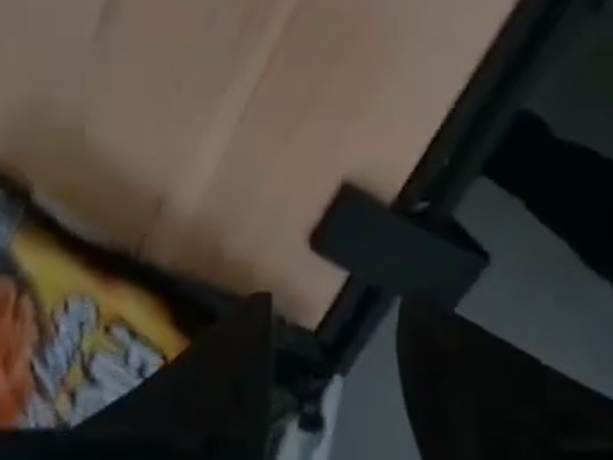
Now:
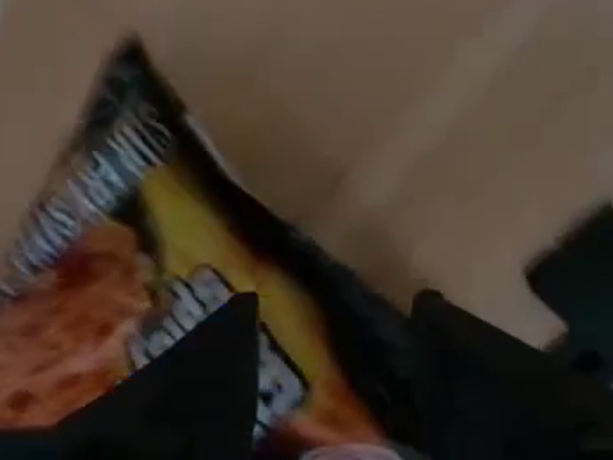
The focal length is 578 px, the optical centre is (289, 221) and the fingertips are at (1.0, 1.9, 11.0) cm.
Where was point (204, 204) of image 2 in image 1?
[60, 248]
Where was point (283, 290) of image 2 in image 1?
[132, 295]
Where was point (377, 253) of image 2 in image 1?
[201, 249]
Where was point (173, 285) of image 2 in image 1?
[53, 315]
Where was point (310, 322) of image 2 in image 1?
[161, 313]
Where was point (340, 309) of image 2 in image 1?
[180, 298]
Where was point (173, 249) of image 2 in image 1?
[45, 288]
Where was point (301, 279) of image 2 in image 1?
[144, 285]
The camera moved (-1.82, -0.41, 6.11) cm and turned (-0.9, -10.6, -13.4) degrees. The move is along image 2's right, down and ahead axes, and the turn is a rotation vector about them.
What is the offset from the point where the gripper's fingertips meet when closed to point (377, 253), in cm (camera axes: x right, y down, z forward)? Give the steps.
Match in image 1: (201, 249)
Lens distortion: small
With the camera's turn undone = (201, 249) rotated by (0.9, 10.6, 13.4) degrees = (305, 231)
Parallax in x = 305 − 377 = -72 px
Pixels from centre = 305 − 289 = 16 px
Depth = (focal length × move right − pixels from centre × move ahead) / parallax = (578 × (-1.82) − 16 × 6.11) / (-72) = (-1051.96 − 97.76) / (-72) = -1149.72 / (-72) = 16.0 cm
Right of the camera = (x − centre x) × depth / focal length = (377 − 289) × 16.0 / 578 = 2.4 cm
Down from the camera = (y − centre y) × depth / focal length = (253 − 221) × 16.0 / 578 = 0.9 cm
From the fingertips = (right, down, depth) − fingertips = (2.4, 0.9, 16.0) − (1.0, 1.9, 11.0) = (1.4, -1.0, 5.0) cm
Would closing now pinch that exact spot? no
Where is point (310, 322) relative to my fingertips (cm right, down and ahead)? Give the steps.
Match in image 1: (161, 313)
Lens distortion: small
With the camera's turn undone = (161, 313) rotated by (0.9, 10.6, 13.4) degrees = (253, 283)
Parallax in x = 253 − 310 = -57 px
Pixels from centre = 253 − 289 = -36 px
Depth = (focal length × move right − pixels from centre × move ahead) / parallax = (578 × (-1.82) − (-36) × 6.11) / (-57) = (-1051.96 − (-219.96)) / (-57) = -832 / (-57) = 14.6 cm
Right of the camera = (x − centre x) × depth / focal length = (310 − 289) × 14.6 / 578 = 0.5 cm
Down from the camera = (y − centre y) × depth / focal length = (322 − 221) × 14.6 / 578 = 2.6 cm
From the fingertips = (right, down, depth) − fingertips = (0.5, 2.6, 14.6) − (1.0, 1.9, 11.0) = (-0.5, 0.7, 3.6) cm
Would closing now pinch that exact spot? no
